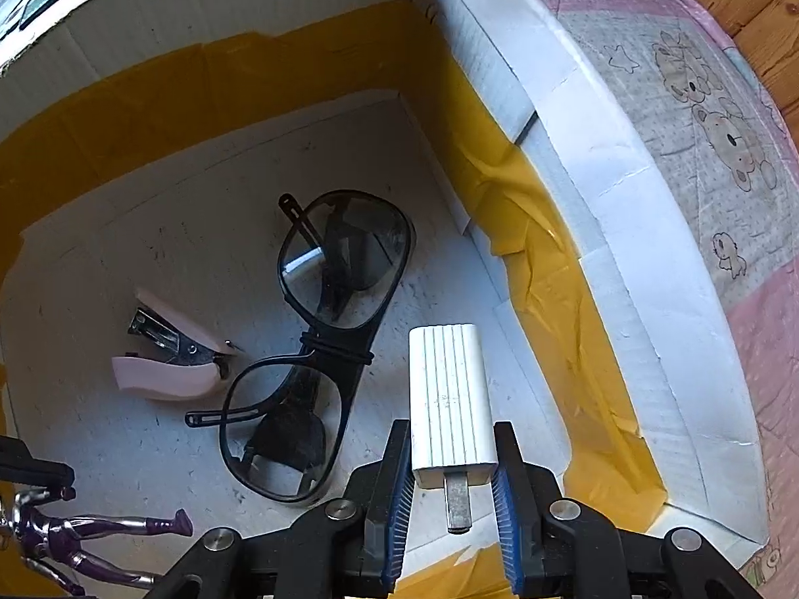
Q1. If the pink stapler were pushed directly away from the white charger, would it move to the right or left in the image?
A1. Left.

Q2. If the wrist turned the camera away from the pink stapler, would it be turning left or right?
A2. Right.

